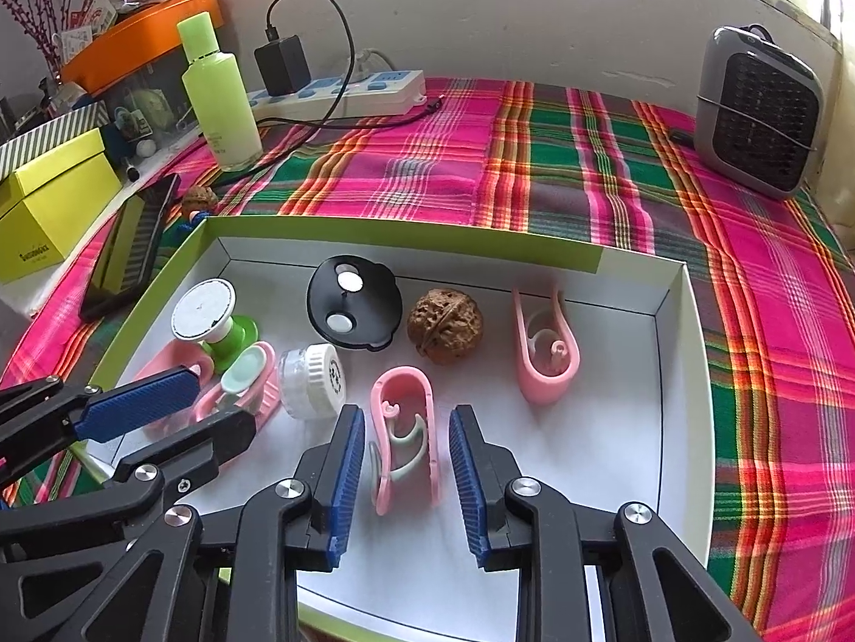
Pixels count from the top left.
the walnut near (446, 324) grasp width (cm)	2.8
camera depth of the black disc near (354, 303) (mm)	154
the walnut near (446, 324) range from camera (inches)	5.2
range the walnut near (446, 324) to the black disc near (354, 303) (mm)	42
